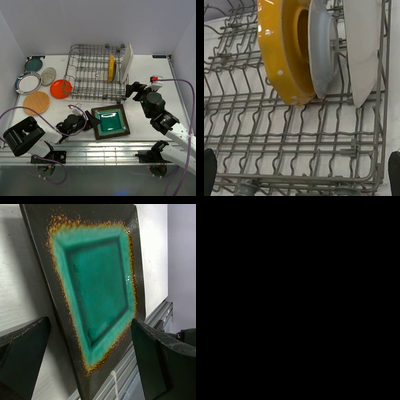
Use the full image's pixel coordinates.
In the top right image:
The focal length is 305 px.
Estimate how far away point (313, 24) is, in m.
0.380
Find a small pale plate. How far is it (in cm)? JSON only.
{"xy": [323, 35], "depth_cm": 39.3}
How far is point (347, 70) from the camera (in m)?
0.500
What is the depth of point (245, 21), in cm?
66.5
